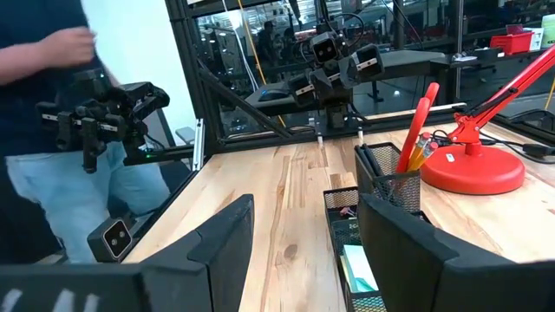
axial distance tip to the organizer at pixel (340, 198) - 29.2 centimetres.
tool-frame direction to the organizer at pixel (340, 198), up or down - Down.
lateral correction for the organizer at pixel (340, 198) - Right.
